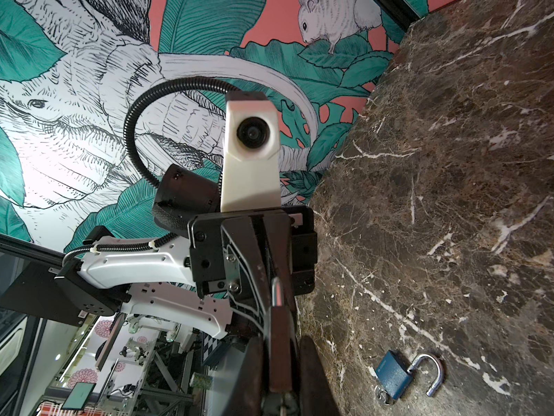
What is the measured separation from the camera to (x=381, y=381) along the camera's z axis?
0.29 m

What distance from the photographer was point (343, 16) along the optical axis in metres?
0.62

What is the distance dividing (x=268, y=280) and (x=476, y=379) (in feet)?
0.83

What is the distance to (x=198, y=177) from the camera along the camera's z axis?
0.831 feet

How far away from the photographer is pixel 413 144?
1.388 feet

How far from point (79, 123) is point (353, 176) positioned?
0.69 meters

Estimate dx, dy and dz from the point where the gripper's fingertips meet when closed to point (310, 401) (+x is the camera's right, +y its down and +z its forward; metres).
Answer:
(0.009, -0.007, -0.035)

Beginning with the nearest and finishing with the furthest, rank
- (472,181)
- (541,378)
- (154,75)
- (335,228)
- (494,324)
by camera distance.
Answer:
(541,378)
(494,324)
(472,181)
(335,228)
(154,75)

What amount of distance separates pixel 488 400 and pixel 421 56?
571 mm

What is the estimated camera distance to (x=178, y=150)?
0.65 meters

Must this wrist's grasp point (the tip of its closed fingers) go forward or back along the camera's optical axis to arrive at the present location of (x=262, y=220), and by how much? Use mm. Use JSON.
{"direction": "forward", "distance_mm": 73}

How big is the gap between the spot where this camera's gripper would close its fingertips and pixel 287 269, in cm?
4.2

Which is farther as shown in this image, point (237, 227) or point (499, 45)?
point (499, 45)

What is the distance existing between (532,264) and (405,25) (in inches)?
25.22

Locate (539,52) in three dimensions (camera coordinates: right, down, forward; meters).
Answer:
(0.331, -0.184, 0.299)

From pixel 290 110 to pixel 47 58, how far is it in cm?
57.6

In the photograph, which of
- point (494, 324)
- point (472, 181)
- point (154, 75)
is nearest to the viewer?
point (494, 324)

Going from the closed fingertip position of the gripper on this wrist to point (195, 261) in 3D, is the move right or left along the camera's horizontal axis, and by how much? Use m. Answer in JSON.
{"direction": "left", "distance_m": 0.061}

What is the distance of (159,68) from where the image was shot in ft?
1.92

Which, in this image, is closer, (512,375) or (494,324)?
(512,375)

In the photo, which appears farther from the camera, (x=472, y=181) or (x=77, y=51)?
(x=77, y=51)

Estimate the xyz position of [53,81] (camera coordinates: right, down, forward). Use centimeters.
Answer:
(-52.3, -27.5, 55.7)

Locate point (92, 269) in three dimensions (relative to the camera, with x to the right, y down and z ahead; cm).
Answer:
(-25.8, 8.1, 32.5)

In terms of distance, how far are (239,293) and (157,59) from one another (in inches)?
24.76

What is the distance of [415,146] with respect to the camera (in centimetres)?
41.9

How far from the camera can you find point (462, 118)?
357 mm

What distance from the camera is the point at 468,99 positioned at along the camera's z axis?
1.183ft
